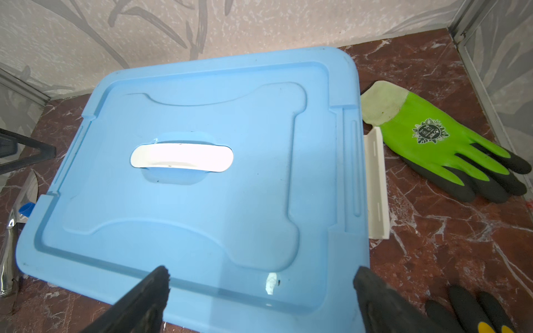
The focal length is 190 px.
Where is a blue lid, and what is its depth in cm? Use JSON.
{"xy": [273, 215], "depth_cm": 14.5}
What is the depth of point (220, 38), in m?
0.455
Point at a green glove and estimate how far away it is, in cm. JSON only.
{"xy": [465, 164], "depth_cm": 26.3}
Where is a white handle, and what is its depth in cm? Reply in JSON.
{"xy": [208, 157], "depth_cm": 17.6}
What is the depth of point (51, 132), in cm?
56.1
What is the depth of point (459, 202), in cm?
26.8
